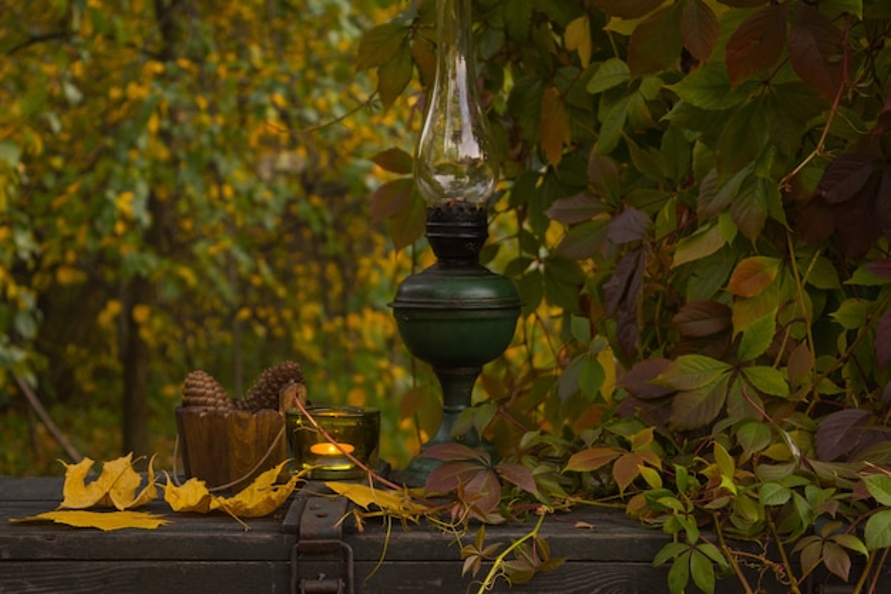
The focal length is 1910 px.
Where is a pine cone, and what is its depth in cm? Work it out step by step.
Pixel: (271, 386)
Edges: (241, 409), (299, 363)
Span in pixels = sqrt((299 - 241)**2 + (409 - 363)**2) = 74 px
Actual span ~ 7.3 cm
Distance = focal length * actual span / span in pixels = 1910 * 7.3 / 74 = 188.4 cm
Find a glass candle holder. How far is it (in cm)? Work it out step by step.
Pixel: (342, 443)
Edges: (288, 442), (379, 439)
Span in pixels = sqrt((379 - 288)**2 + (442 - 439)**2) = 91 px
Actual span ~ 8.7 cm
Distance = focal length * actual span / span in pixels = 1910 * 8.7 / 91 = 182.6 cm
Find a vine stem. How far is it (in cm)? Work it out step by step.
Pixel: (831, 110)
Edges: (787, 187), (850, 22)
Span in pixels = sqrt((850 - 787)**2 + (187 - 22)**2) = 177 px
Actual span ~ 15.1 cm
Distance = focal length * actual span / span in pixels = 1910 * 15.1 / 177 = 162.9 cm
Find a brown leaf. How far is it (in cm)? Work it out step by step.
Pixel: (554, 126)
Edges: (552, 87), (555, 165)
Span in pixels = sqrt((555 - 552)**2 + (165 - 87)**2) = 78 px
Actual span ~ 8.1 cm
Distance = focal length * actual span / span in pixels = 1910 * 8.1 / 78 = 198.3 cm
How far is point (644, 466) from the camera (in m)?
1.69
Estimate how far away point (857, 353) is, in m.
1.75
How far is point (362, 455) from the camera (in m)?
1.82
